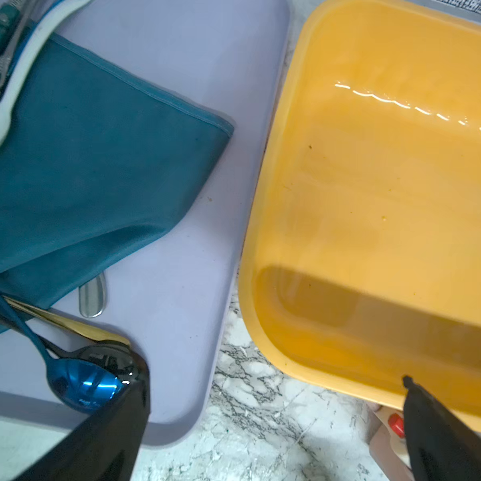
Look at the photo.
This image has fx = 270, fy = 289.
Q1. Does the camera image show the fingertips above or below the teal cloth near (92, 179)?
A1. below

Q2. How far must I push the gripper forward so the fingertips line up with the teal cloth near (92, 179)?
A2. 0.150 meters

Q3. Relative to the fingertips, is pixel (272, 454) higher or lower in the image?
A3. lower

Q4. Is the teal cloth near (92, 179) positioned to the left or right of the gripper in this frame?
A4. left

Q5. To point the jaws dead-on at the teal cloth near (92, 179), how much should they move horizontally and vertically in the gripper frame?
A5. left: 0.140 meters and up: 0.035 meters

